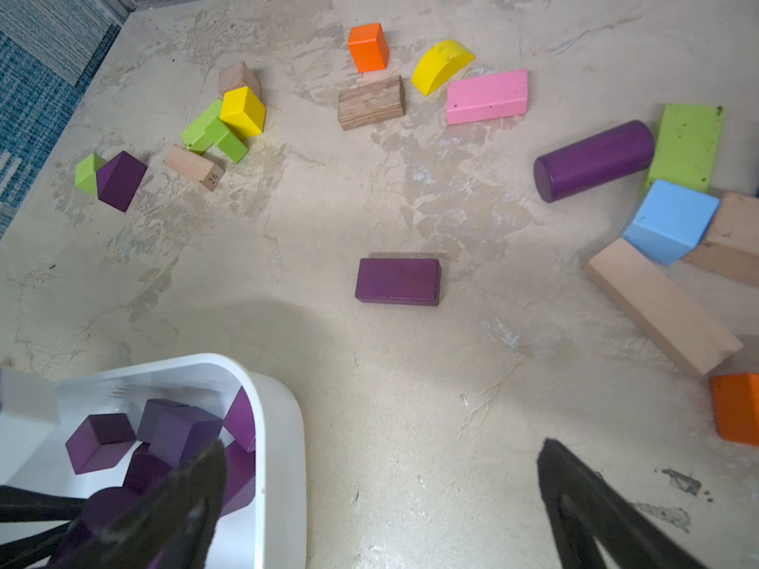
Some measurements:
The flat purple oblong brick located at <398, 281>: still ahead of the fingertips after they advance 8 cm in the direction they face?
Yes.

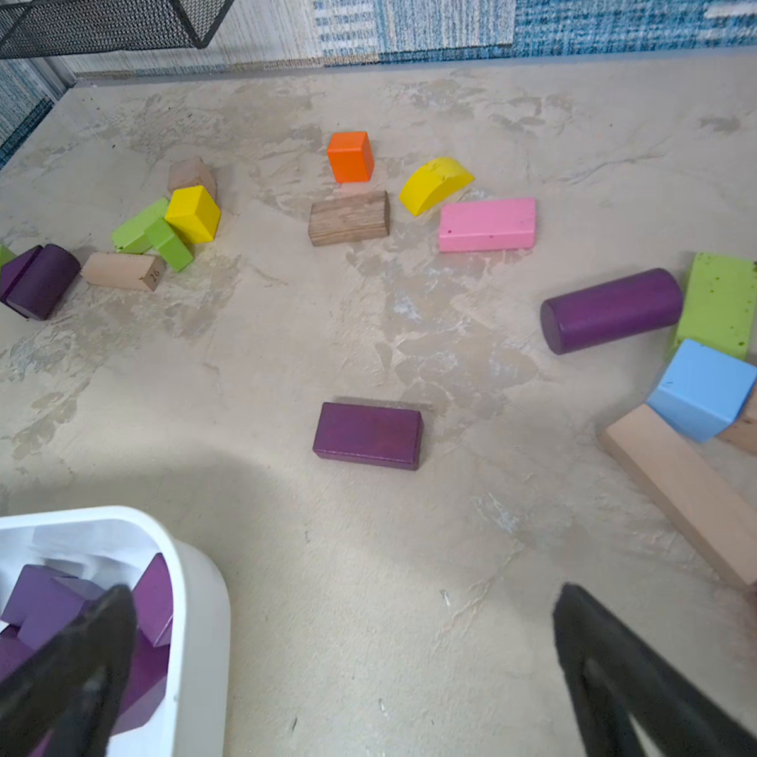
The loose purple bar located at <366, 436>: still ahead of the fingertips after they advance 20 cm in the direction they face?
No.

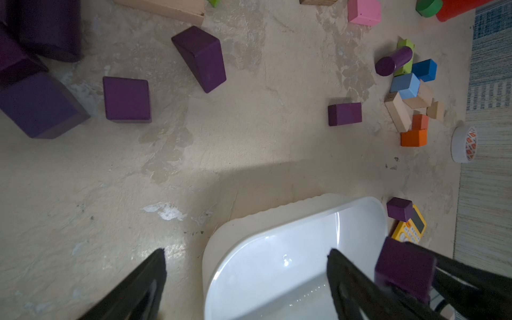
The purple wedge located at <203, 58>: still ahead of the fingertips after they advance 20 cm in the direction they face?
No.

